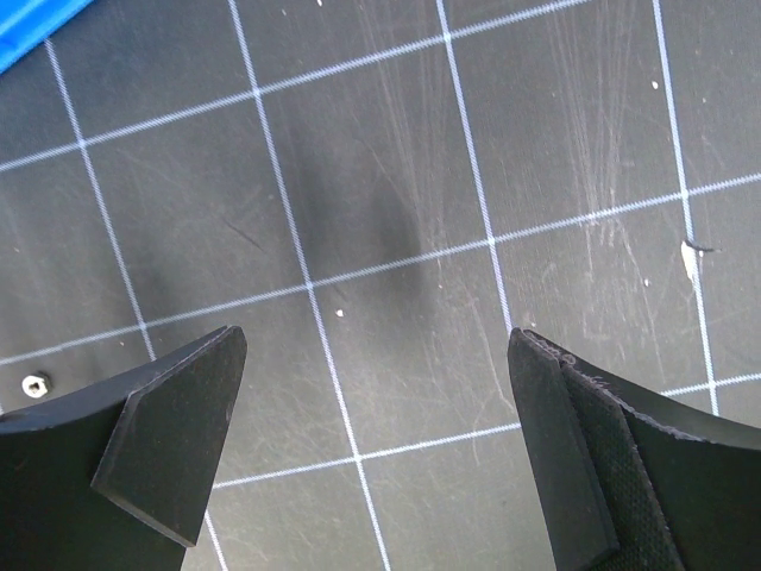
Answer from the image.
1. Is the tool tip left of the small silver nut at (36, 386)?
no
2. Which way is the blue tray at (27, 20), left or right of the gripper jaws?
left
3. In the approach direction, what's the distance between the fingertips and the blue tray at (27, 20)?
6.7 inches
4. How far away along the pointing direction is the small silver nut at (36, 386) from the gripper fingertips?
2.0 inches
